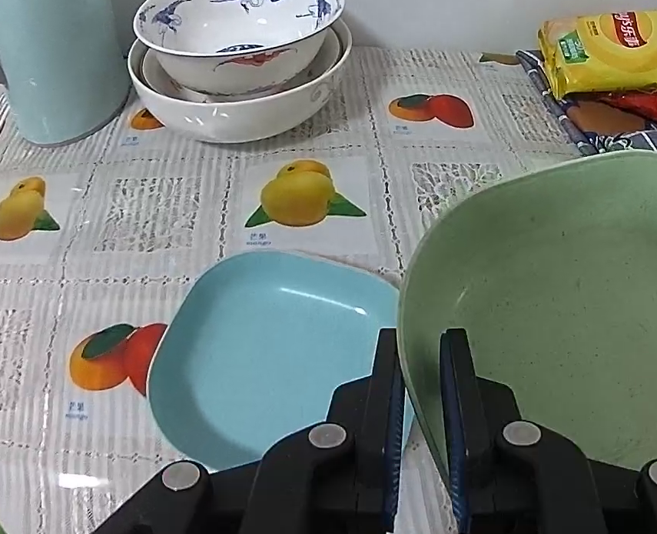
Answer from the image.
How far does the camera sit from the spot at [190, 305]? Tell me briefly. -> I'd say 27.3 cm.
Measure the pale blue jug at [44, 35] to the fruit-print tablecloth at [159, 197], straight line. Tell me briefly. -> ~17.3 cm
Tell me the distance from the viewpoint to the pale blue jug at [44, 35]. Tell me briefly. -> About 30.2 cm from the camera.
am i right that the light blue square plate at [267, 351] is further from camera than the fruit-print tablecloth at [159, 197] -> nope
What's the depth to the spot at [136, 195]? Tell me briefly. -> The spot at [136, 195] sits about 35.3 cm away.
